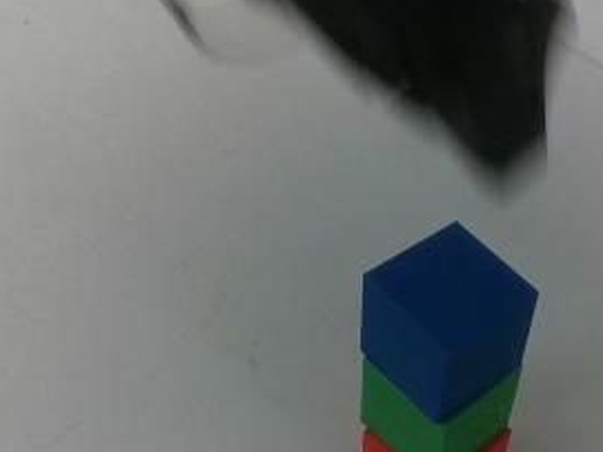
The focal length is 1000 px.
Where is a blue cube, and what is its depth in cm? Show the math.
Location: (446, 310)
Edges: (387, 376), (502, 261)
Size in the image = √((502 - 387)² + (376 - 261)²) = 163 px
True size ≈ 6.8 cm
Distance = focal length · true size / size in the image = 1000 · 6.8 / 163 = 41.7 cm
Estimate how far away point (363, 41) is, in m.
0.27
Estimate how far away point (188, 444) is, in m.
0.52
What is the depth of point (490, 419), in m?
0.45
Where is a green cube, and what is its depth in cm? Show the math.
Location: (437, 446)
Edges: (364, 421), (502, 430)
Size in the image = √((502 - 364)² + (430 - 421)²) = 138 px
True size ≈ 6.3 cm
Distance = focal length · true size / size in the image = 1000 · 6.3 / 138 = 45.7 cm
